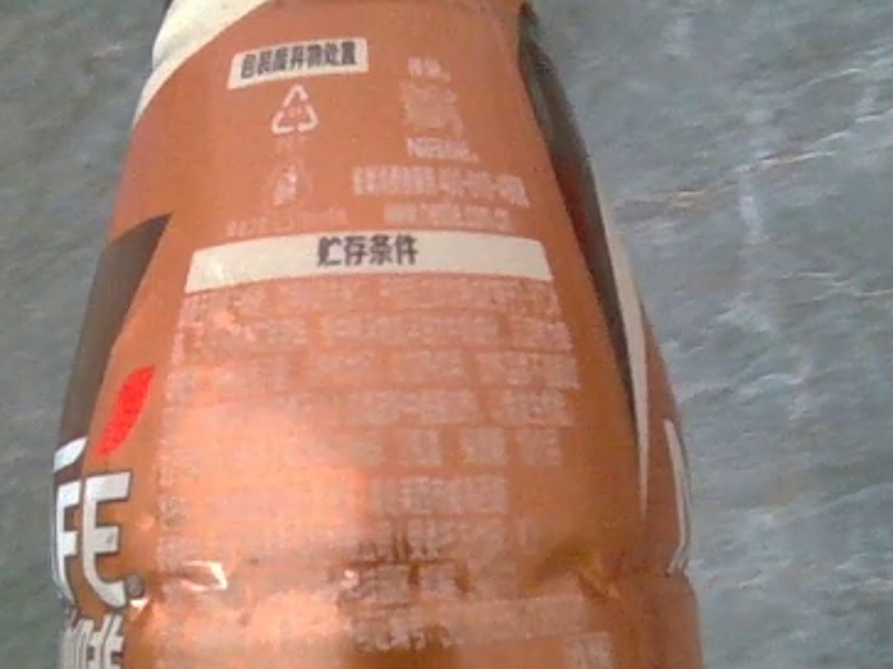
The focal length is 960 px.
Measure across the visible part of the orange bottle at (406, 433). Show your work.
True size ≈ 4.7 cm
Edge pixels: (60, 445), (675, 424)
Size in pixels = √((675 − 60)² + (445 − 424)²) = 615 px
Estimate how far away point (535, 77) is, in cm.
7.9
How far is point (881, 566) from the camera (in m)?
0.213
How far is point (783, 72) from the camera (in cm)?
26.2
